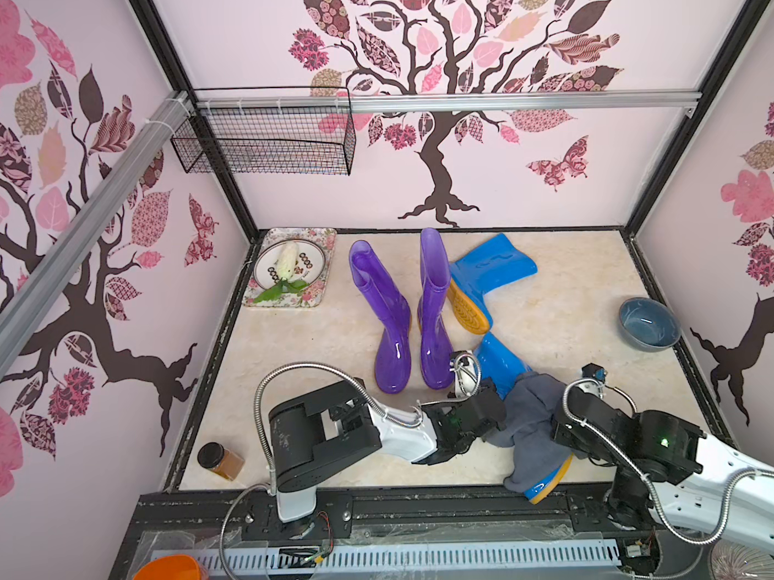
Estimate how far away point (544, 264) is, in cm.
114.0
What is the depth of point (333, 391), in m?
0.50
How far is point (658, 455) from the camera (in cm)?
50.6
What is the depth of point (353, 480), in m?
0.79
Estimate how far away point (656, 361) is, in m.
0.95
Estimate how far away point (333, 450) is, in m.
0.45
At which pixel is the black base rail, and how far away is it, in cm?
(476, 519), 76.1 cm
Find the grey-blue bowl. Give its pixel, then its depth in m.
(646, 324), 1.008 m
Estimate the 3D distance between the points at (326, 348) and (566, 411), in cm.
60.5
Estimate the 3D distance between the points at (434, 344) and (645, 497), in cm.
47.1
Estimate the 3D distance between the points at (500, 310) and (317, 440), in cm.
67.7
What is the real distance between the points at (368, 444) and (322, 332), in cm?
58.4
